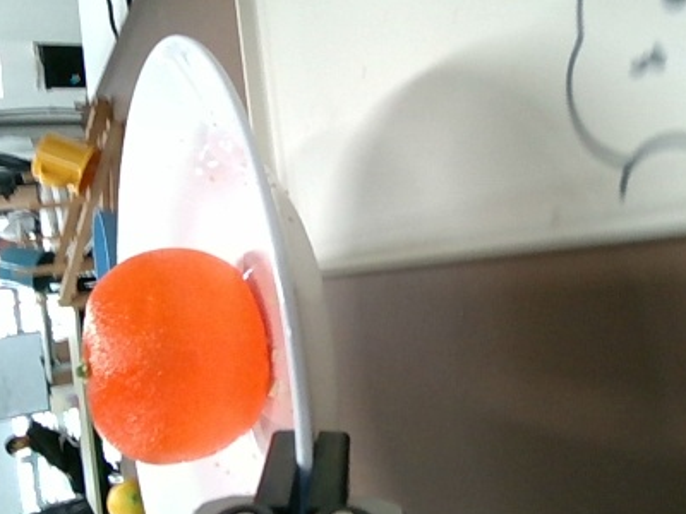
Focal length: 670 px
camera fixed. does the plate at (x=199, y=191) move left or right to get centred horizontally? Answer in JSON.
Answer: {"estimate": "right"}
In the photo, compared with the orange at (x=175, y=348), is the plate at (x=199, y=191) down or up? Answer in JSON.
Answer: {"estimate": "up"}
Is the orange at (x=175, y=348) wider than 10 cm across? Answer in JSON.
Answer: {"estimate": false}
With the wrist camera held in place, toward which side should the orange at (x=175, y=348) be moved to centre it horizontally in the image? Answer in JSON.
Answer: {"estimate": "right"}
